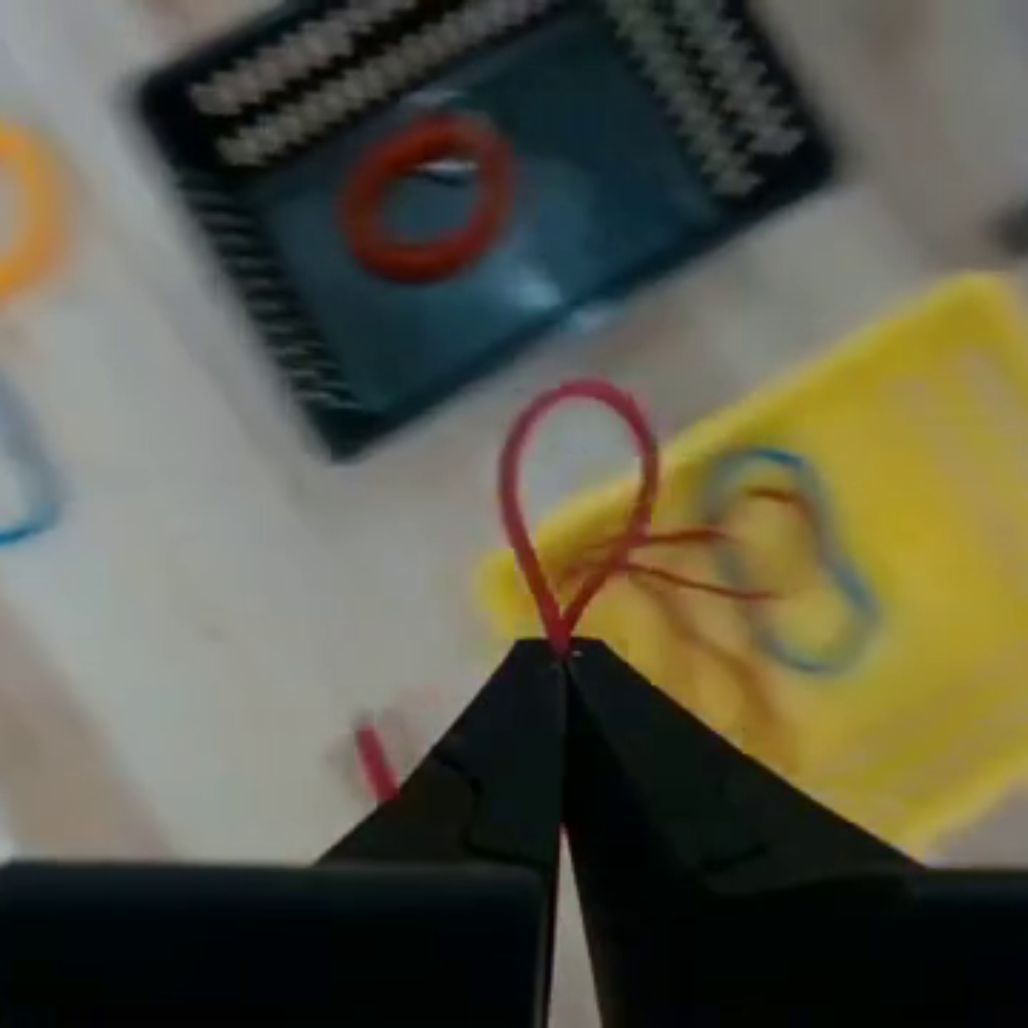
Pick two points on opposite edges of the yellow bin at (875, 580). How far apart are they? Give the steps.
True size: about 12.0 cm
Edges: (754, 393), (1010, 789)
Size in the image = sqrt((1010 - 754)^2 + (789 - 393)^2) = 472 px
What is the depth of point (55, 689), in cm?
27.7
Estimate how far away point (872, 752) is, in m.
0.273
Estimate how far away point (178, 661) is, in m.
0.279
